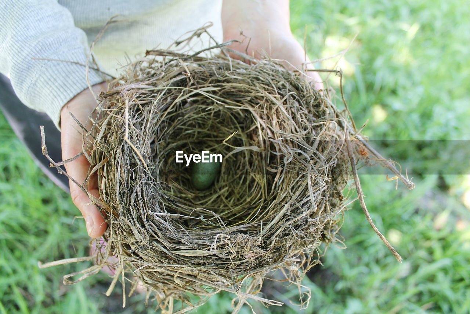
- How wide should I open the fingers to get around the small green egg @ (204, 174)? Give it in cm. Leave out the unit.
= 1.9
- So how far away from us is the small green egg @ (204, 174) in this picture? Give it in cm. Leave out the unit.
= 33.6
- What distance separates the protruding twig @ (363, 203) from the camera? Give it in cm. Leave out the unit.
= 27.8
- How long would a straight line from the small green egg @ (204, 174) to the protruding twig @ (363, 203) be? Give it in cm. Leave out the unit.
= 11.3
